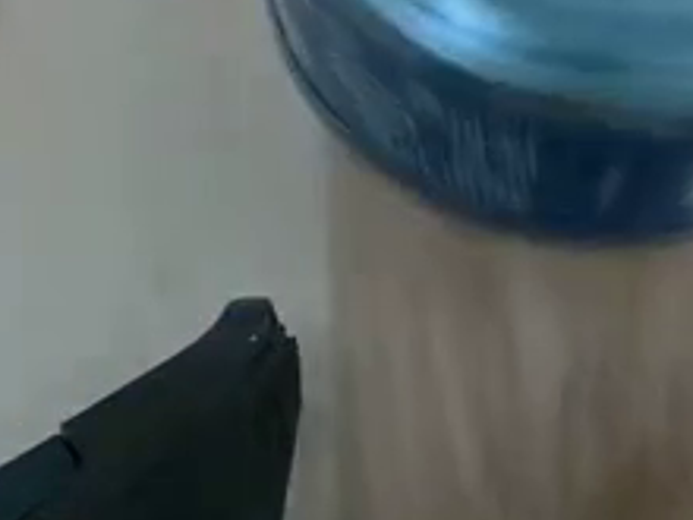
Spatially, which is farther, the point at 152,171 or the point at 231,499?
the point at 152,171

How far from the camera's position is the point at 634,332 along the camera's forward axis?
120 mm

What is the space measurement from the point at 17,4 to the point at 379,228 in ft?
0.18

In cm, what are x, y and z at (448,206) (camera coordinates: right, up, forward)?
(1.3, 0.7, 12.3)

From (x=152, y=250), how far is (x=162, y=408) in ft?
0.15

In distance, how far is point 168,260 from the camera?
0.12 metres

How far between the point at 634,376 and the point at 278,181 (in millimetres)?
49

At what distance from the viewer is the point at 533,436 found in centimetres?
11.6

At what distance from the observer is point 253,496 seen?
9.2 cm

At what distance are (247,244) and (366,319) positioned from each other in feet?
0.06

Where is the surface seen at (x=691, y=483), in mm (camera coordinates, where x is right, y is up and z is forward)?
(39, -25, 114)

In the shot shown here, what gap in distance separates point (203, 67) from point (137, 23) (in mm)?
11

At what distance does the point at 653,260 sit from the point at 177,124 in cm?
6.1

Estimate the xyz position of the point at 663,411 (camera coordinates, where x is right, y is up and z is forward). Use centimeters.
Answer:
(3.7, -1.7, 11.7)

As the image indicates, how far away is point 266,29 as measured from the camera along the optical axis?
0.13 m

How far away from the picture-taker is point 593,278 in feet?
0.40

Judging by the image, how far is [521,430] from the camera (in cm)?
11.6

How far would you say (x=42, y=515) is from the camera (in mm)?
67

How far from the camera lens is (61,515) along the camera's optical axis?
0.219 ft

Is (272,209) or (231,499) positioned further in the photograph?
(272,209)
